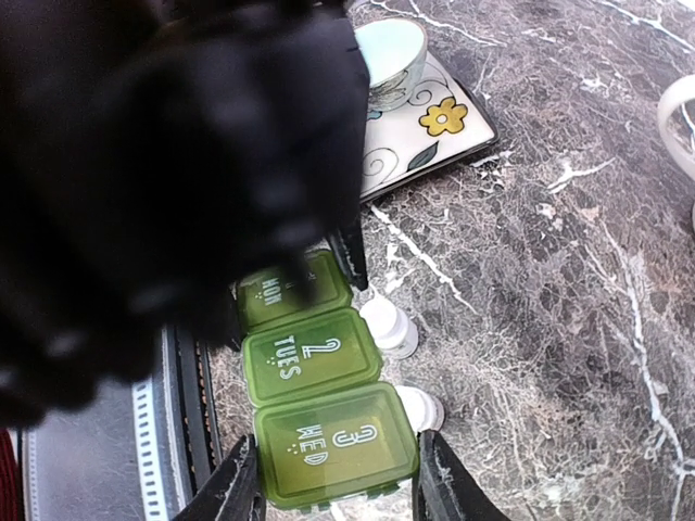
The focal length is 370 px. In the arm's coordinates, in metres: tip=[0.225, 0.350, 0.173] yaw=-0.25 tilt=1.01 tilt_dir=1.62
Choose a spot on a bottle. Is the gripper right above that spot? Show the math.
Bottle: at (394, 331)
Spot straight below the gripper: (338, 450)
Error right in the image: about -0.017 m (measured parallel to the ground, though from here the point appears right of the landing spot)
Error up in the image: about 0.071 m
Image right, in the arm's axes = (cos(yaw), sin(yaw)) = (cos(-0.25), sin(-0.25)) = (0.969, -0.247)
Image up, in the arm's axes = (-sin(yaw), cos(yaw)) = (0.247, 0.969)
Move = error right * image right + error up * image up = -0.017 * (0.969, -0.247) + 0.071 * (0.247, 0.969) = (0.001, 0.073) m
Goal = tip + move = (0.225, 0.350) + (0.001, 0.073) = (0.226, 0.423) m
Length of the move = sqrt(0.001^2 + 0.073^2) = 0.073 m
Lined up (within 0.02 m)? 0.073 >= 0.02, so no
